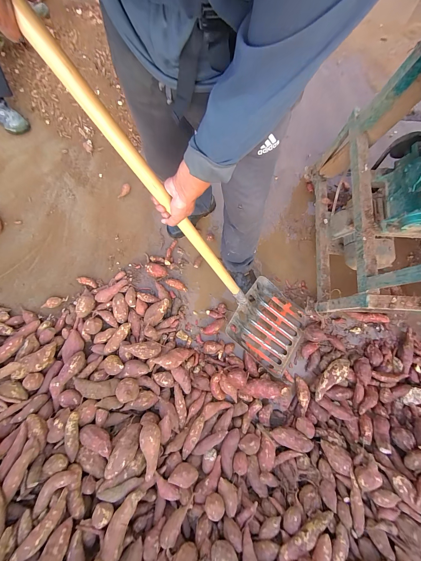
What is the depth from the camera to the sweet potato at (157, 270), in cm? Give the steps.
Opposite edges: (145, 265), (166, 275)
True size across the view ≈ 11.7 cm
Size in the image = √((166 - 145)² + (275 - 265)²) = 23 px
Focal length ≈ 240 px
Depth = focal length × true size / size in the image = 240 × 11.7 / 23 = 122.1 cm
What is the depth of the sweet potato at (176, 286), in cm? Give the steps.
Opposite edges: (165, 280), (187, 290)
True size across the view ≈ 11.9 cm
Size in the image = √((187 - 165)² + (290 - 280)²) = 24 px
Depth = focal length × true size / size in the image = 240 × 11.9 / 24 = 119.0 cm
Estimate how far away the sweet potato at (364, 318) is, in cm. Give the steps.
Opposite edges: (348, 316), (388, 317)
True size across the view ≈ 19.5 cm
Size in the image = √((388 - 348)² + (317 - 316)²) = 40 px
Depth = focal length × true size / size in the image = 240 × 19.5 / 40 = 117.0 cm
